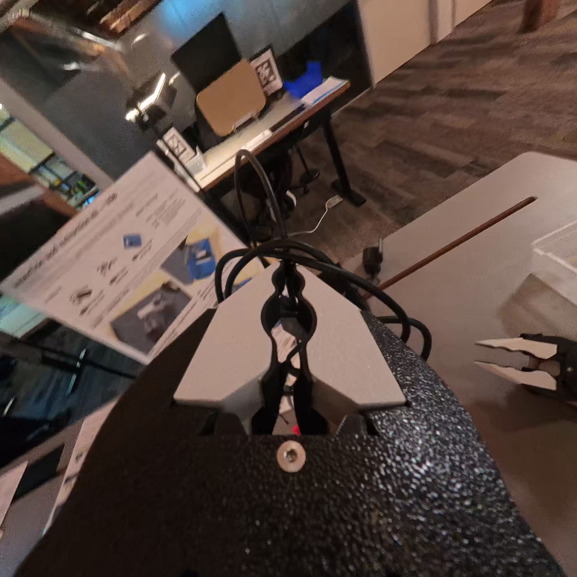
[request] which is deeper point [220, 183] or the grey table near [453, 281]
[reply] point [220, 183]
[request] Which is nearest the camera out of point [559, 342] and point [380, 27]?
[reply] point [559, 342]
[request] I'd like the distance from the camera to point [17, 420]. I need it in feet.
[reply] 5.2
[request] Am I right that point [72, 374] is closer to the camera than point [494, 75], or not?
[reply] No.
[request] How far is it from point [559, 342] over to the grey table near [453, 281] in feet?
[reply] 0.9
